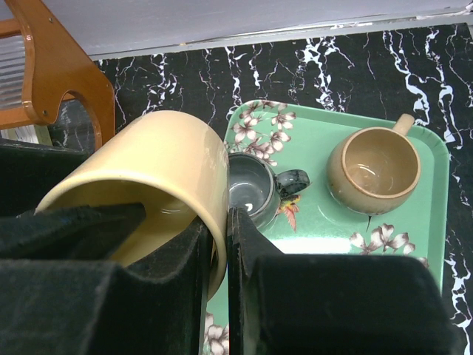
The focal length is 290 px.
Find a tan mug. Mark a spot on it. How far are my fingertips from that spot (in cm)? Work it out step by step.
Where the fingertips would meet: pixel (221, 213), depth ≈ 14.9 cm
Tan mug: pixel (373, 166), depth ≈ 38.4 cm
Forward = object depth − fingertip depth = 38.4 − 14.9 = 23.5 cm
Right of the fingertips ≈ 18.9 cm
Down from the fingertips ≈ -3.5 cm
Straight-line distance = √(forward² + right² + down²) = √(23.5² + 18.9² + (-3.5)²) = 30.4 cm
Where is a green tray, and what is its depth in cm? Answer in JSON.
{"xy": [303, 134], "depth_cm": 43.3}
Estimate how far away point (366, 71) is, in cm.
45.7
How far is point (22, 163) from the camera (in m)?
0.13
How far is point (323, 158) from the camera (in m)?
0.42
